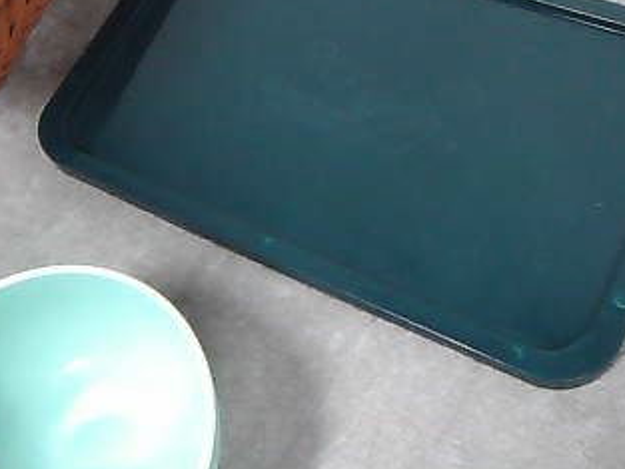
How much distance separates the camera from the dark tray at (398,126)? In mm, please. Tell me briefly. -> Looks like 376 millimeters.
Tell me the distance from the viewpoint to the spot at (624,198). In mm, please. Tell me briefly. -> Maybe 342 millimeters.
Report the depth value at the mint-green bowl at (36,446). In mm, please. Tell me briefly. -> 341 millimeters, roughly.
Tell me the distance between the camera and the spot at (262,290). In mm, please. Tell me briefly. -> Estimated at 360 millimeters.
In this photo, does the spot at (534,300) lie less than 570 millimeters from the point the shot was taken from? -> Yep.
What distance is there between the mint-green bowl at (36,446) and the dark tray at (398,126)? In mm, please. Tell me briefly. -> Roughly 192 millimeters in a straight line.
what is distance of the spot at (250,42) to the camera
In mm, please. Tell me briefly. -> Close to 410 millimeters.
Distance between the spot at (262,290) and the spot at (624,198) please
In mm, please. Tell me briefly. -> I get 144 millimeters.
